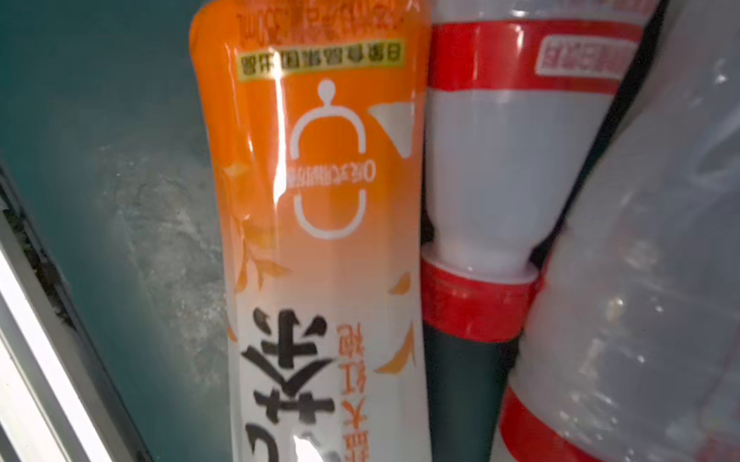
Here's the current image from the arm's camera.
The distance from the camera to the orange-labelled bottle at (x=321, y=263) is 109 mm.
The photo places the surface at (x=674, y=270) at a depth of 119 mm.
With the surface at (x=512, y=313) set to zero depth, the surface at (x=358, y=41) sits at -38 mm.
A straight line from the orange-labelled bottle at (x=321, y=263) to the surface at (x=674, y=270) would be 75 mm long.
